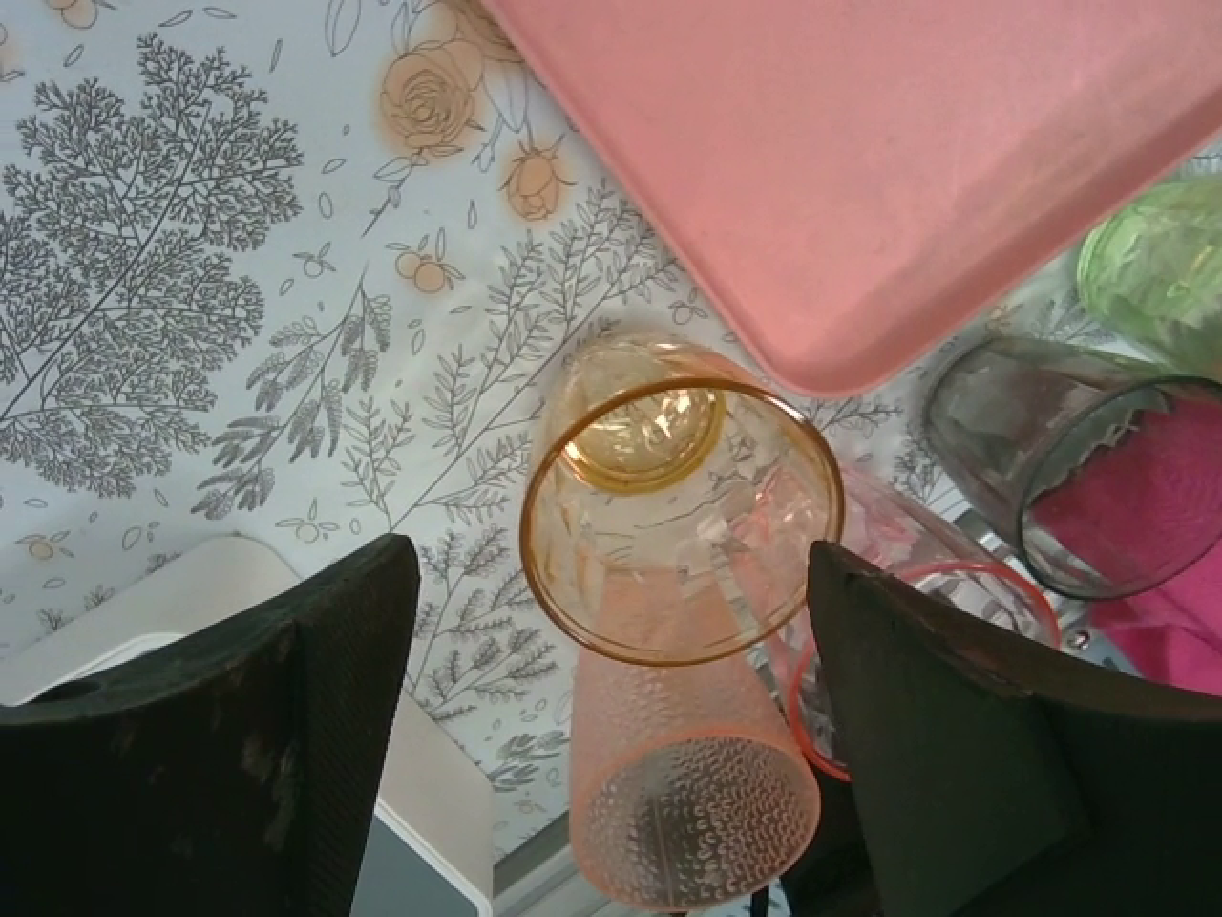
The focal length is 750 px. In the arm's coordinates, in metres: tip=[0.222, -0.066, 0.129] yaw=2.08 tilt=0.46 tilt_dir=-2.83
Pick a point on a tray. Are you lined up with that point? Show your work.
Tray: pixel (860, 172)
Going straight down, the gripper lands at: (579, 375)
Gap right in the picture ≈ 0.093 m
Gap up in the picture ≈ 0.065 m
Picture right, in the arm's axes = (cos(yaw), sin(yaw)) = (cos(2.08), sin(2.08)) = (-0.487, 0.873)
Picture up, in the arm's axes = (-sin(yaw), cos(yaw)) = (-0.873, -0.487)
Move = gap right × picture right + gap up × picture up = 0.093 × (-0.487, 0.873) + 0.065 × (-0.873, -0.487) = (-0.102, 0.050) m
Target = tip + move = (0.222, -0.066) + (-0.102, 0.050) = (0.120, -0.016) m
Distance to move = √((-0.102)² + 0.050²) = 0.114 m
Lined up (within 0.02 m)? 0.114 ≥ 0.02, so no
